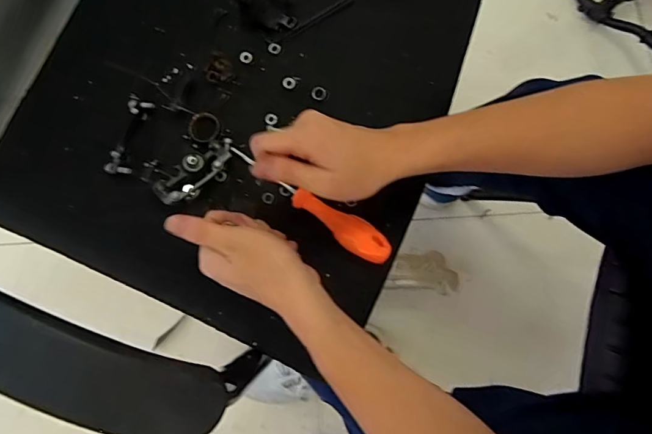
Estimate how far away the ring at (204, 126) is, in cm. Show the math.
Opposite edges: (187, 129), (220, 129)
Physical span ~ 3.6 cm
Apparent span = 220 - 187 = 33 px
Focal length ~ 440 px
Depth = focal length * physical span / apparent span = 440 * 3.6 / 33 = 48.0 cm
